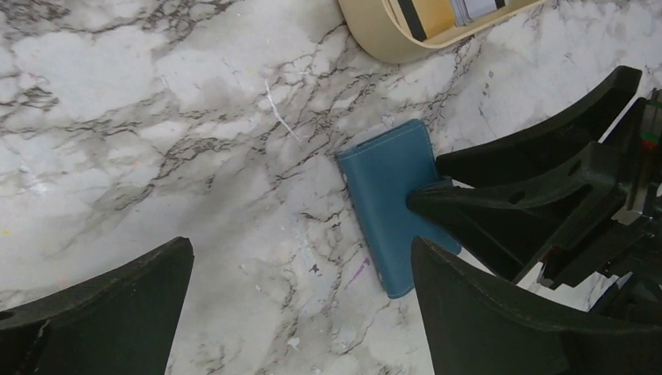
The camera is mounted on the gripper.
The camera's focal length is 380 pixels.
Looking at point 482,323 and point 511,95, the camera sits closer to point 482,323.
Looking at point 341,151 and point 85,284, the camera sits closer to point 85,284.
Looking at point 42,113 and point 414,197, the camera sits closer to point 42,113.
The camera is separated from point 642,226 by 15.5 cm.
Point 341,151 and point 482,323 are 17.5 cm apart.
